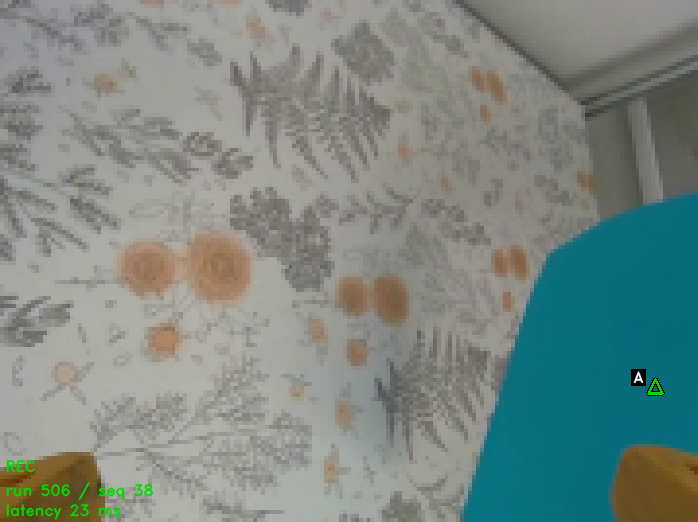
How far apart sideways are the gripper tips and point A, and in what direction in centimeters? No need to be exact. 13 cm to the right, roughly.
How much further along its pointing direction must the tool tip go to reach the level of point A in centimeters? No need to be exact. Something like 12 cm.
